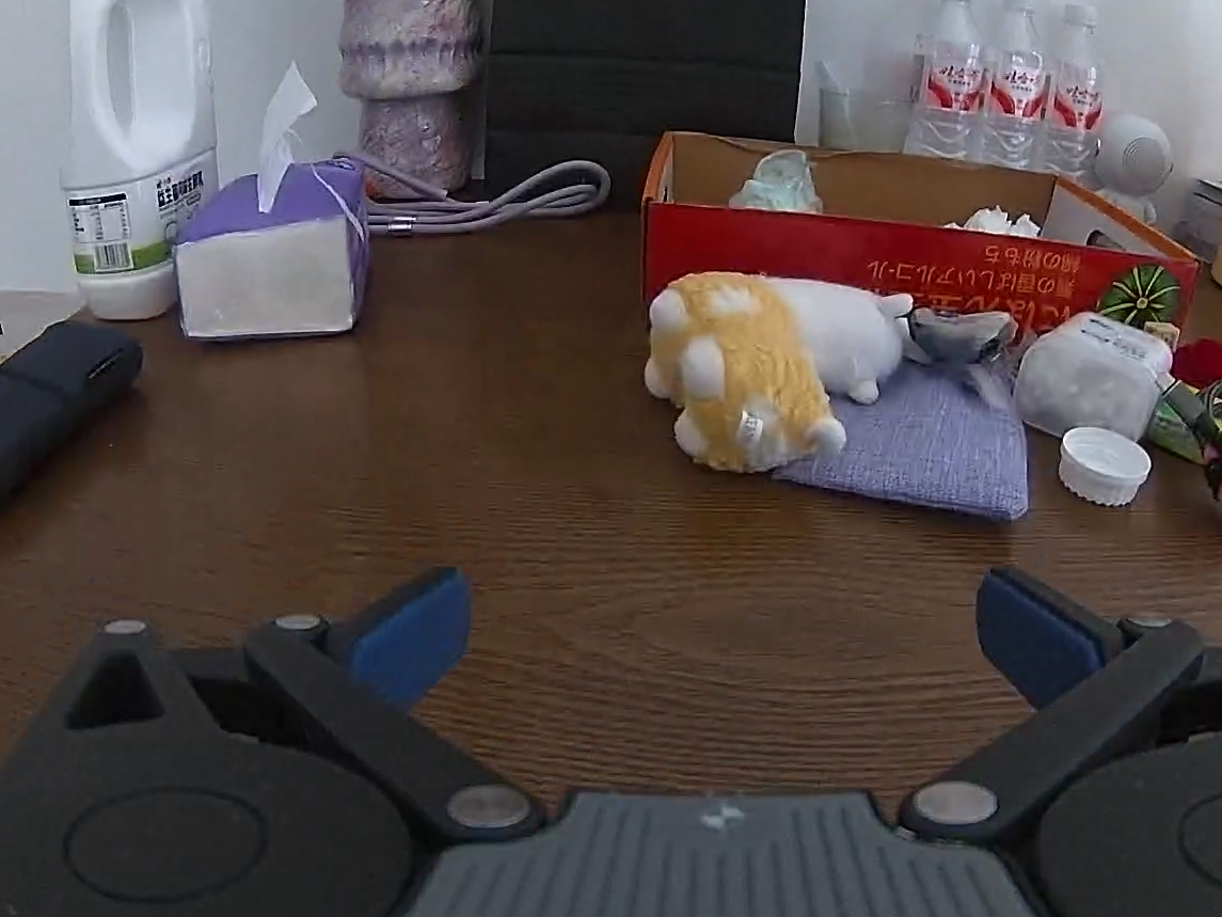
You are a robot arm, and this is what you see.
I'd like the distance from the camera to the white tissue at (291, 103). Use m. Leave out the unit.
0.34
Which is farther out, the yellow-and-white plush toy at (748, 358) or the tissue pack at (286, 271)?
tissue pack
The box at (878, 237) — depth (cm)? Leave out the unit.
40
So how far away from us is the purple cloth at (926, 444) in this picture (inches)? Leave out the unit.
12
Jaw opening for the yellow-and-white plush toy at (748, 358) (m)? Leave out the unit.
0.11
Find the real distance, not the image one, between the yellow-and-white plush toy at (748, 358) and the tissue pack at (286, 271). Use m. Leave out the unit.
0.25
